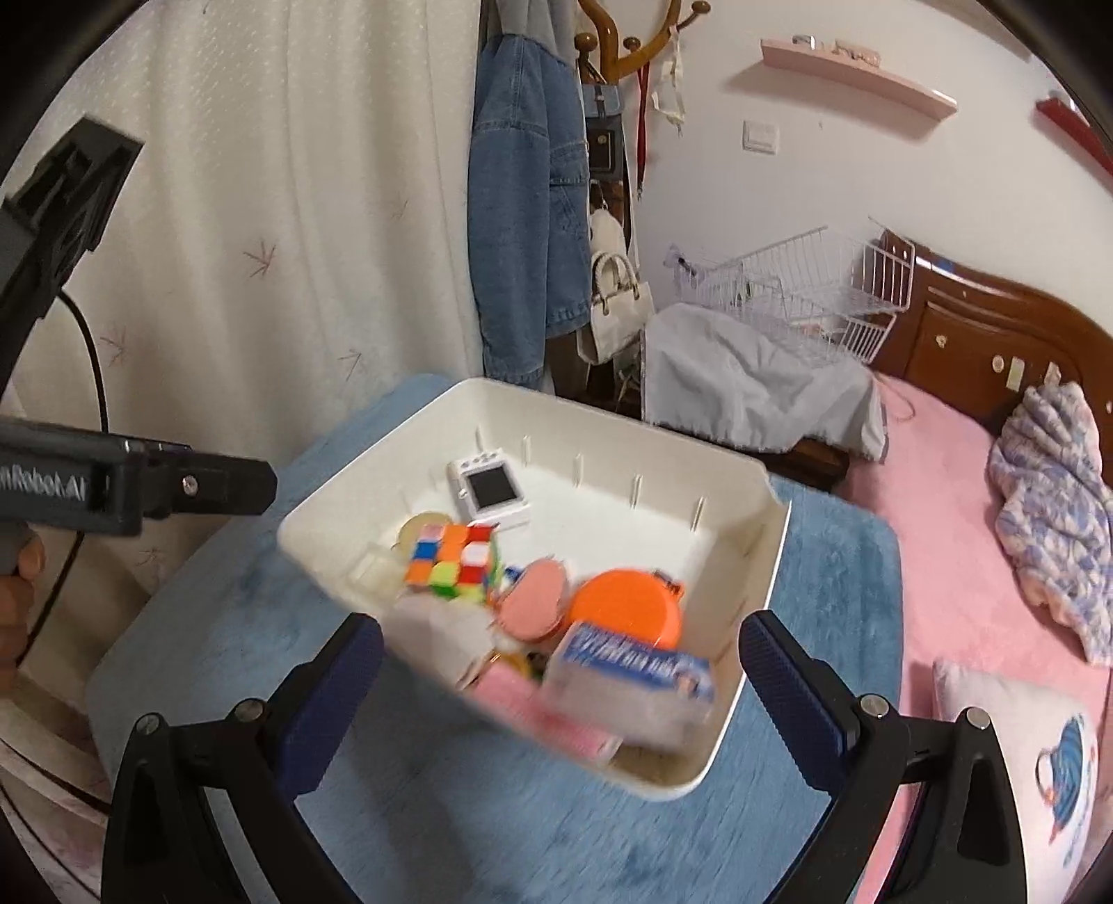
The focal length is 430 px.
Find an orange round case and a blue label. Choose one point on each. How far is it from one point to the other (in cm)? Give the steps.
Orange round case: at (627, 612), depth ≈ 26.0 cm
Blue label: at (630, 671), depth ≈ 19.5 cm
Difference in the image plane ≈ 1.4 cm
Depth difference = 26.0 − 19.5 = 6.5 cm
Straight-line distance = √(difference in the image plane² + depth difference²) = √(1.4² + 6.5²) = 6.6 cm
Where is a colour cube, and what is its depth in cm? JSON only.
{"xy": [456, 560], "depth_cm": 28.1}
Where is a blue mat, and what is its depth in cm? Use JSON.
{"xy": [487, 835], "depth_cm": 19.0}
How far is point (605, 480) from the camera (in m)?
0.389
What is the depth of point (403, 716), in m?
0.246
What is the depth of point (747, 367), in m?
0.780
